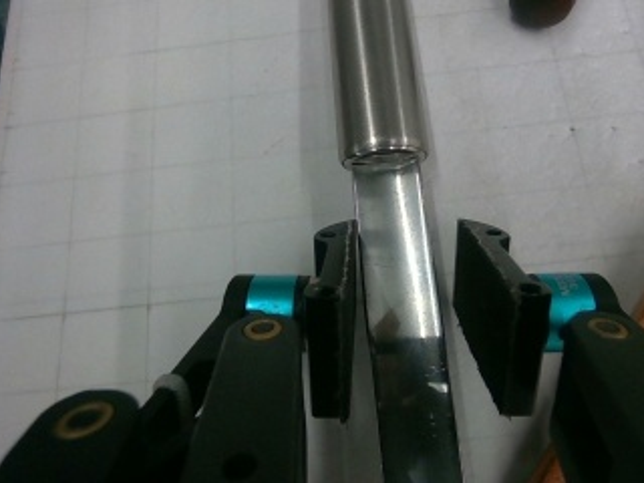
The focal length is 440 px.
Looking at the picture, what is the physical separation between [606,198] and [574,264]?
0.067 feet

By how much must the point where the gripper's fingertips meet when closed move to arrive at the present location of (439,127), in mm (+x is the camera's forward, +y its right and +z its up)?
(8, 14, 38)

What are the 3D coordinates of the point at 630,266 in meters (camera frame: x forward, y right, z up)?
(0.102, 0.077, -0.006)

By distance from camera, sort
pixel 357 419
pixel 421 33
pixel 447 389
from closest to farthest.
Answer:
pixel 447 389
pixel 357 419
pixel 421 33

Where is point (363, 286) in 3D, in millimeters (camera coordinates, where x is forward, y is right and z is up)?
(91, 9, -9)

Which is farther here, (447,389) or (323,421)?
(323,421)

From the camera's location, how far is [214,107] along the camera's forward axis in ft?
0.433

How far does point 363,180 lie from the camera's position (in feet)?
0.303

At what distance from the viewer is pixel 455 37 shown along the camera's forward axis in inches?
4.96

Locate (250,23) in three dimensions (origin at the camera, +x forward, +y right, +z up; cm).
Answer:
(13.8, -2.2, 6.8)

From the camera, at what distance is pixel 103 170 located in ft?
0.433

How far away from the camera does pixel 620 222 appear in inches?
4.15

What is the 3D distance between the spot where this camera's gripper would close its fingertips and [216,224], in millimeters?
50

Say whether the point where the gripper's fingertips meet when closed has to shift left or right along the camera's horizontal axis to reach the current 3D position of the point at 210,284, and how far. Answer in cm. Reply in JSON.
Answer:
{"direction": "left", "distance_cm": 4.8}

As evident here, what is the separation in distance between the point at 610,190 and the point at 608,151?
0.43 inches

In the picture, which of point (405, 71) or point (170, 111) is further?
point (170, 111)

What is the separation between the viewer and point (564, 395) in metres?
0.063

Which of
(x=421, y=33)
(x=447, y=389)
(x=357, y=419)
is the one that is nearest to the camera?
(x=447, y=389)

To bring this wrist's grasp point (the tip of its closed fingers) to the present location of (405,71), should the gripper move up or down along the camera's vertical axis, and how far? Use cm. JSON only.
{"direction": "up", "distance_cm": 4.8}

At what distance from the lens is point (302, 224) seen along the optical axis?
0.118m

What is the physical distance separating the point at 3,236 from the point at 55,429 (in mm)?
101

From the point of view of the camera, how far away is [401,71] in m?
0.106

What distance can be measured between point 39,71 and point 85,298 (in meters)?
0.077

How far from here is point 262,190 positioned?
123 millimetres

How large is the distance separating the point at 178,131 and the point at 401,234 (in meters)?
0.078
